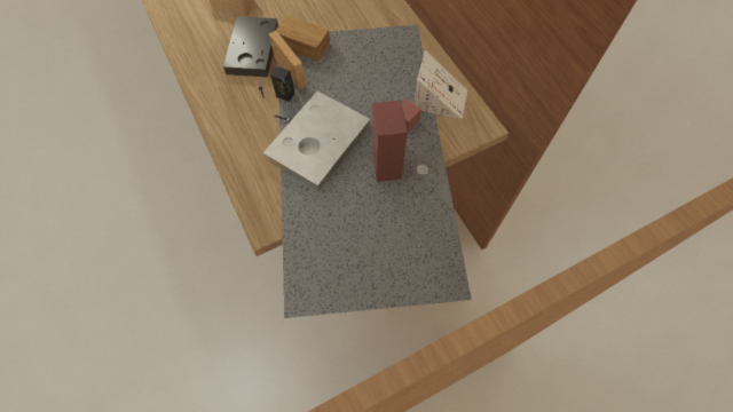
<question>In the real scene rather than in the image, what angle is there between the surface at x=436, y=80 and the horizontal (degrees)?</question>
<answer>42 degrees</answer>
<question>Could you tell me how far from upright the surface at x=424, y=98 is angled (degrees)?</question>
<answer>0 degrees</answer>
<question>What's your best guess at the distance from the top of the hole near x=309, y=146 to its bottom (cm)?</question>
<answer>2.2cm</answer>
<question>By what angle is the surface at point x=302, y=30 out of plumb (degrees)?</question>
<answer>90 degrees</answer>
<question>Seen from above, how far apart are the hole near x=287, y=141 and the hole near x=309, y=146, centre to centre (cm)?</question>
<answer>4.6cm</answer>
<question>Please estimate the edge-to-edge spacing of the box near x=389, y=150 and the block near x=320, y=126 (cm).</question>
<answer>3.9cm</answer>
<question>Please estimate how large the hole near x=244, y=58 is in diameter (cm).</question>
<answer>3.4cm</answer>
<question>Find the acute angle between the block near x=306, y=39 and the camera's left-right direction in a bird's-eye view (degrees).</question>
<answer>26 degrees</answer>
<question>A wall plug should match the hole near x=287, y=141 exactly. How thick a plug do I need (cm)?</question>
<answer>2.3cm</answer>
